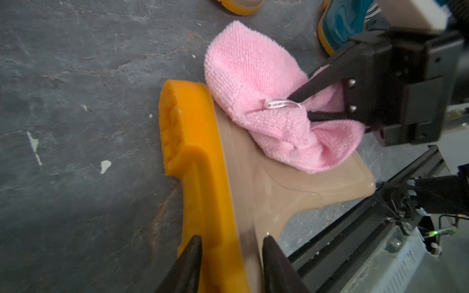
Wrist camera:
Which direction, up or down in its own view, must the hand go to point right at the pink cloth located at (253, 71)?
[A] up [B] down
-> A
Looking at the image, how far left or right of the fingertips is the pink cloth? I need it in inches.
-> 0.7 inches right.
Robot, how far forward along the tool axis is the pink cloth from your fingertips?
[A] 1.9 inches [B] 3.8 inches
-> B
